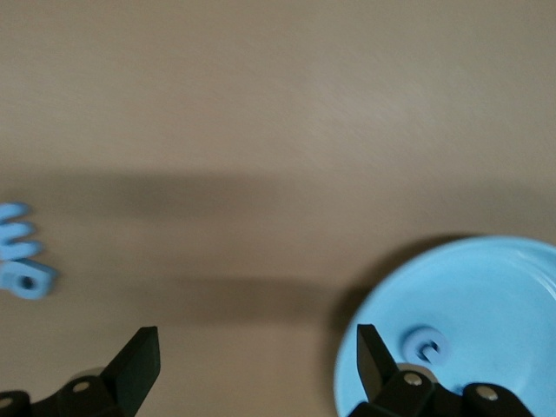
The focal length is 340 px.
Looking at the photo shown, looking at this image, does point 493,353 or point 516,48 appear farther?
point 493,353

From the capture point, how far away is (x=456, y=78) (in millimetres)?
215

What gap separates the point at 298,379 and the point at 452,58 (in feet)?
0.81

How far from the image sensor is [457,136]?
22.1 centimetres

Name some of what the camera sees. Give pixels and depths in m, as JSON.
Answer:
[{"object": "blue plate", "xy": [486, 295], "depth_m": 0.236}]

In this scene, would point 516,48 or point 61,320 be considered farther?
point 61,320

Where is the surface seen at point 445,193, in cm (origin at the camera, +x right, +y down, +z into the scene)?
(11.2, -1.1, 22.8)

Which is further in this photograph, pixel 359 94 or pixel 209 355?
pixel 209 355

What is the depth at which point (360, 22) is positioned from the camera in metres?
0.21

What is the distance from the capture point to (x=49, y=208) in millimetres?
225

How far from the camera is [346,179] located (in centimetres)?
22.5

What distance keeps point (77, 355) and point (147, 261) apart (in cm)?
9.1

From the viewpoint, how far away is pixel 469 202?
229mm

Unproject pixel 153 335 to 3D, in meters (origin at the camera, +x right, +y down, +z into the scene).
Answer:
(-0.054, 0.053, 0.142)

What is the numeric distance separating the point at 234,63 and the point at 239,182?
0.07 m

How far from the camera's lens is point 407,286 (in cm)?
22.8

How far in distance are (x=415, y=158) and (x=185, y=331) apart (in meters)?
0.20

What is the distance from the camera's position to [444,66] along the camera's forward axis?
0.21m
